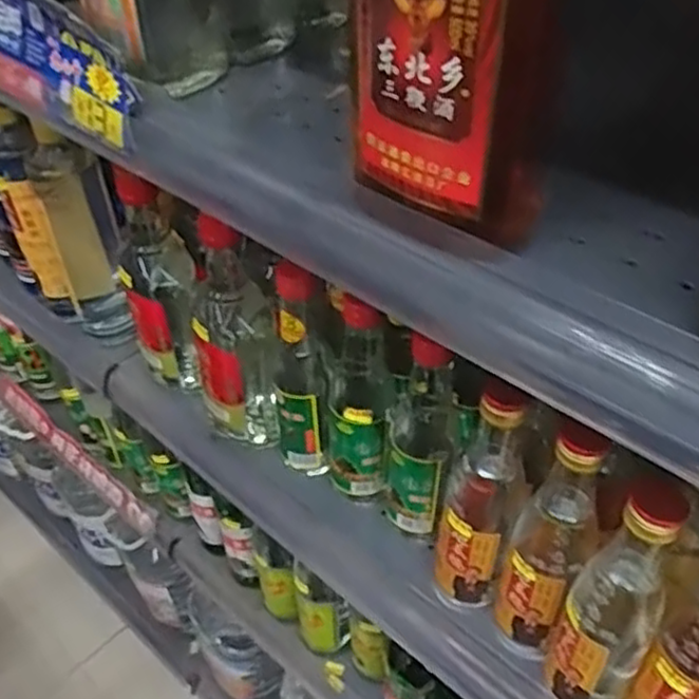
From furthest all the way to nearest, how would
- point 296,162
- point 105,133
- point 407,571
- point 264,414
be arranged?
point 264,414, point 407,571, point 105,133, point 296,162

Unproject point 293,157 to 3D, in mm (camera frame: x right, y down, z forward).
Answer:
(-31, -105, 404)

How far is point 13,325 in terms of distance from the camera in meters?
1.077

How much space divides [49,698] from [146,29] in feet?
4.373

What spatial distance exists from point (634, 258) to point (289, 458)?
0.391 metres

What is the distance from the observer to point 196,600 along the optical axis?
116.1cm

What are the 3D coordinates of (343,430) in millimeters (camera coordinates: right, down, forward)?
(-5, 64, 583)

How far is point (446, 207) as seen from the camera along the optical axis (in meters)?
0.319

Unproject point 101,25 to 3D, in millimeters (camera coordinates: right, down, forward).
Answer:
(-149, -195, 446)

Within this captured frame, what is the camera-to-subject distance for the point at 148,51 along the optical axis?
44.5 centimetres

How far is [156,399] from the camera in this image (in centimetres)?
76.4

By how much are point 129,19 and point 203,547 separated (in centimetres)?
72.8

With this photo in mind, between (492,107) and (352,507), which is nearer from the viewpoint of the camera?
(492,107)

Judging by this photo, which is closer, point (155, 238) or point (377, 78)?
point (377, 78)

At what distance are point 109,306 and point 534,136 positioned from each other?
2.018 feet

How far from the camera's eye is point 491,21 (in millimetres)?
256

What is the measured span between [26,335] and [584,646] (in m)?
0.889

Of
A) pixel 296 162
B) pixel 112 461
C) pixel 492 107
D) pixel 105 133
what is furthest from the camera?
pixel 112 461

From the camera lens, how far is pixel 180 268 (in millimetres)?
686

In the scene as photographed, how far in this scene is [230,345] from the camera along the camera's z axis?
2.090 ft

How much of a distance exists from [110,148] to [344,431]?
0.268 m

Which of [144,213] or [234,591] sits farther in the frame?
[234,591]

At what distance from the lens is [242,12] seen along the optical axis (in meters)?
0.485
